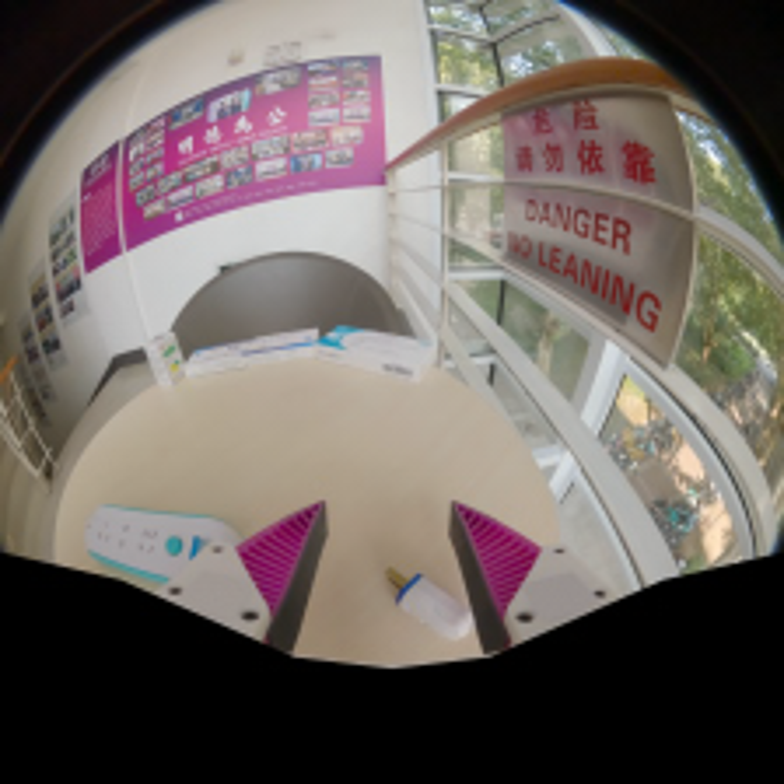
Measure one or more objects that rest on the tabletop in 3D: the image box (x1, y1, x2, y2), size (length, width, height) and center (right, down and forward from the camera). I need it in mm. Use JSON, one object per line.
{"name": "white glue bottle", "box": [385, 567, 472, 640], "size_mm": [64, 23, 20], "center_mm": [23, 135, 156]}

